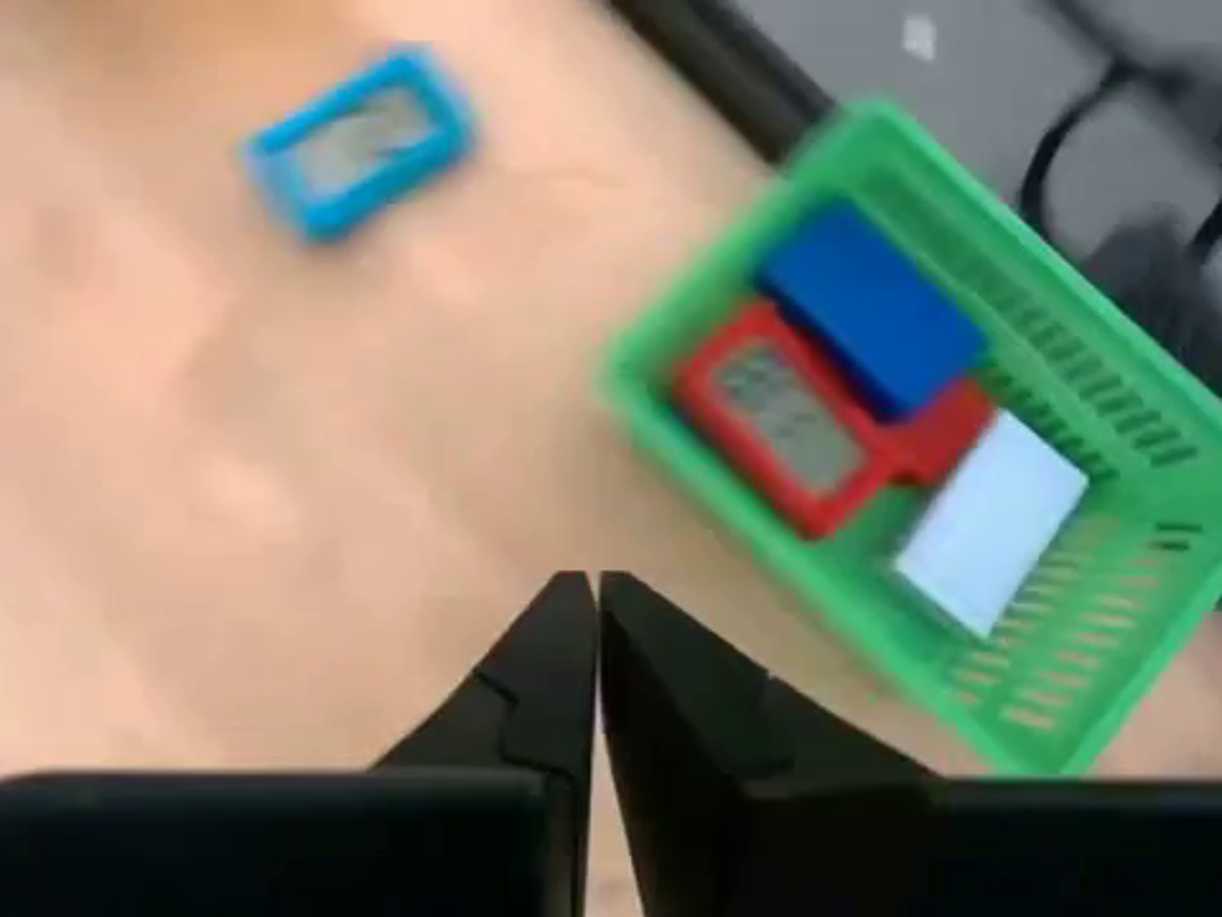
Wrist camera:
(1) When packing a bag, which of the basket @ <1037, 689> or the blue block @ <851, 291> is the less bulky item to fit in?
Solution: the blue block
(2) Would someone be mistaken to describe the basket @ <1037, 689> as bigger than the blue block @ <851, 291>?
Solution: no
